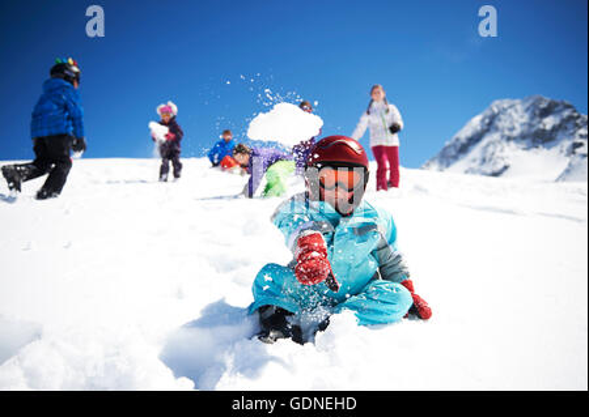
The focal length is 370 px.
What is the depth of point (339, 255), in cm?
132.7
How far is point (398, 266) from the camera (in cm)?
144.3
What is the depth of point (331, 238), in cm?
132.5
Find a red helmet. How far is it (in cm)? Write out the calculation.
Location: (338, 160)
Endpoints: (330, 136), (347, 215)
Apparent size = √((347 - 330)² + (215 - 136)²) = 81 px
Actual size ≈ 29.3 cm
Distance from the camera = focal length × actual size / apparent size = 370 × 29.3 / 81 = 133.8 cm
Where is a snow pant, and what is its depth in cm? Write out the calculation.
Location: (317, 297)
Endpoints: (251, 288), (410, 306)
Apparent size = √((410 - 251)² + (306 - 288)²) = 160 px
Actual size ≈ 55.4 cm
Distance from the camera = focal length × actual size / apparent size = 370 × 55.4 / 160 = 128.1 cm
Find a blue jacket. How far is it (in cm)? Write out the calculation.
Location: (347, 241)
Endpoints: (280, 205), (407, 275)
Apparent size = √((407 - 280)² + (275 - 205)²) = 145 px
Actual size ≈ 52.0 cm
Distance from the camera = focal length × actual size / apparent size = 370 × 52.0 / 145 = 132.7 cm
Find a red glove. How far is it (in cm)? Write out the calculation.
Location: (313, 262)
Endpoints: (304, 234), (333, 290)
Apparent size = √((333 - 304)² + (290 - 234)²) = 63 px
Actual size ≈ 18.2 cm
Distance from the camera = focal length × actual size / apparent size = 370 × 18.2 / 63 = 106.9 cm
